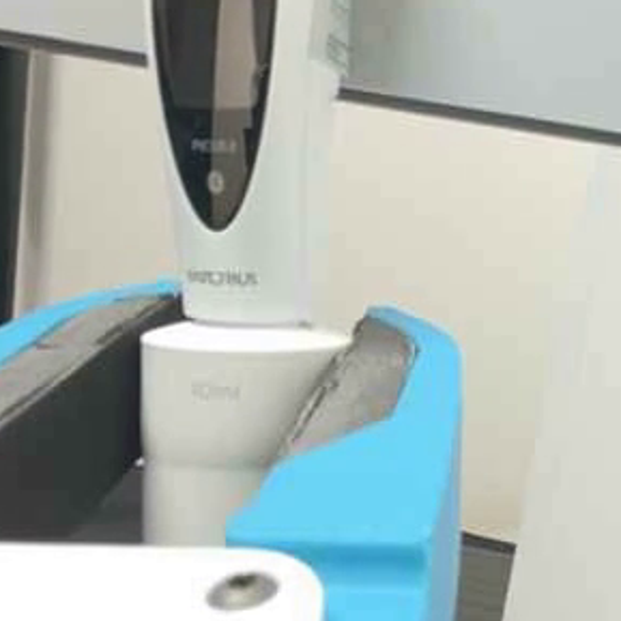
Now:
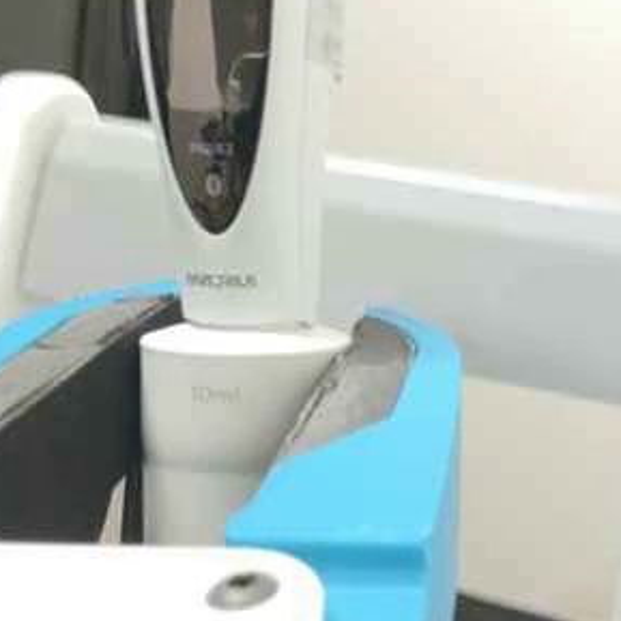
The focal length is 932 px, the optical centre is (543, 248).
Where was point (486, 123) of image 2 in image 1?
hidden
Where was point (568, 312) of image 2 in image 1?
[517, 9]
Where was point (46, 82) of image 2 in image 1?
out of view
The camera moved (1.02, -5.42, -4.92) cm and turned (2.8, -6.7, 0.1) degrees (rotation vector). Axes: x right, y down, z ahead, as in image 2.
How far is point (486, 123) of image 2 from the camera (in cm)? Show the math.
Same point in image 1: hidden, so can't triangulate
Depth ≈ 95.1 cm
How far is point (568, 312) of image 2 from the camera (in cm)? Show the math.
Same point in image 1: (517, 9)
Lens distortion: small
Without the rotation = (517, 9) rotated by (-2.8, 6.7, -0.1) degrees = (626, 56)
Disparity in y = 56 - 312 = -256 px
Pixels from centre = 56 - 248 = -192 px
Depth = (focal length · move down - pixels from centre · move ahead) / disparity = (932 · (-5.42) - (-192) · (-4.92)) / (-256) = (-5051.44 - 944.64) / (-256) = -5996.08 / (-256) = 23.4 cm
